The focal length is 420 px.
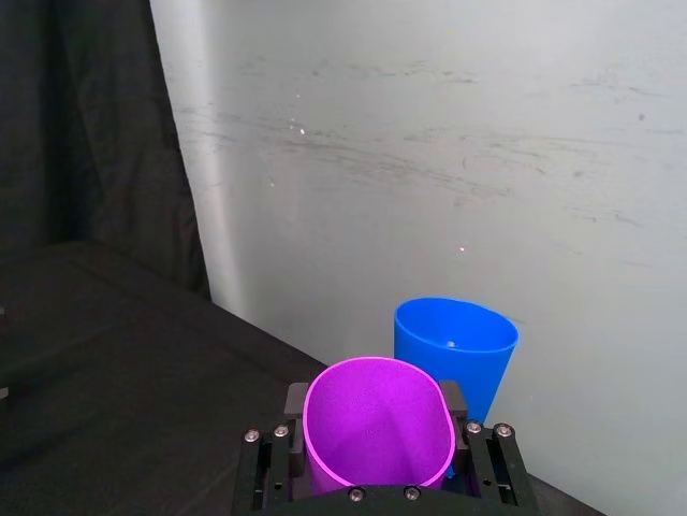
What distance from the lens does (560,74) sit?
484 mm

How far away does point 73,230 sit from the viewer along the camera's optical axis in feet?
2.525

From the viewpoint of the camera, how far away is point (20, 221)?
0.688 m

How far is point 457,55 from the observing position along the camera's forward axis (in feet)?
1.789

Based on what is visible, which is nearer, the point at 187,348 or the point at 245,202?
the point at 187,348

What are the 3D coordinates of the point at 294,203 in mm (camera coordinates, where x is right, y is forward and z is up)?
(-93, 824, 107)

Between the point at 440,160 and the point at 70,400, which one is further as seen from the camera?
the point at 440,160

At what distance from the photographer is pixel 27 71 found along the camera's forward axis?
0.638m

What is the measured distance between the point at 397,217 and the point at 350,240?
0.115m

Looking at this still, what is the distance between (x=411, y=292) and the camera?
725 mm

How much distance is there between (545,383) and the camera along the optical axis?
63.1 cm

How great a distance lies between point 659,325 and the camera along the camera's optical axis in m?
0.509

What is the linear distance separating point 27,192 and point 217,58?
413 millimetres

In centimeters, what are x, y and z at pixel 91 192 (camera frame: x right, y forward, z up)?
(-47.0, 78.6, 12.3)

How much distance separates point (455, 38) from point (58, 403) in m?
0.610

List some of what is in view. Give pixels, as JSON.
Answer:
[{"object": "purple cup", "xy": [376, 425]}]

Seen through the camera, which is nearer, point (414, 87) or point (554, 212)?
point (554, 212)

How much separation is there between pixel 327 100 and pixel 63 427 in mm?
566
